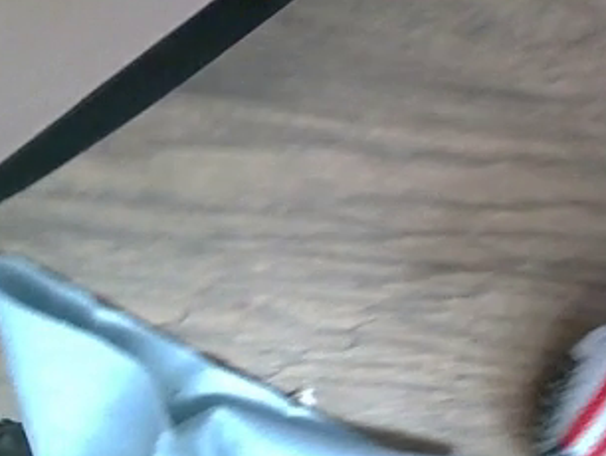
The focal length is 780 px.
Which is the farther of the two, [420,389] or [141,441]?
[420,389]

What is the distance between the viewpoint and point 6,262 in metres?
0.185

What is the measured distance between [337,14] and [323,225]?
53 millimetres

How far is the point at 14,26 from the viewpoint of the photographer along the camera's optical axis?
148mm

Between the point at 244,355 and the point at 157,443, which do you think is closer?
the point at 157,443

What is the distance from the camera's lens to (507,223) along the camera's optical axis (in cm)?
21.2

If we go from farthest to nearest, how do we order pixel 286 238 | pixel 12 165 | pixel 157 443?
pixel 286 238 → pixel 157 443 → pixel 12 165

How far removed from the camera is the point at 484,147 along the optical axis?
0.675 feet

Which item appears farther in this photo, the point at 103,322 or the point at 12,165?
the point at 103,322

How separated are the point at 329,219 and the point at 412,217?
23 millimetres

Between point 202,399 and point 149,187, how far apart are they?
5.5 centimetres

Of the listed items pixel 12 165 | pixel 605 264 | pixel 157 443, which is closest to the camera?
pixel 12 165

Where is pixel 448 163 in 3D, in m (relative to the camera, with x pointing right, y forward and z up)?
(0.039, 0.204, 0.017)

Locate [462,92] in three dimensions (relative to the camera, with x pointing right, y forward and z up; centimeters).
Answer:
(4.2, 20.1, 3.6)

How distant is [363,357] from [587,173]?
0.268 feet

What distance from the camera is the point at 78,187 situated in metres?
0.185

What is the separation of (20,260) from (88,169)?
26 millimetres

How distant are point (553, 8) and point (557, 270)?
2.90 inches

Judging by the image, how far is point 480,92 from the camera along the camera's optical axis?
20.2 cm

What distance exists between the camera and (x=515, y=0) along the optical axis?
198 millimetres

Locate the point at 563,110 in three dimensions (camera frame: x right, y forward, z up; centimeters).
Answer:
(7.2, 20.8, 3.3)

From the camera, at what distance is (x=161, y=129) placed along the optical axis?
7.35 inches

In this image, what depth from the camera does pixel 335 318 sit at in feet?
0.680
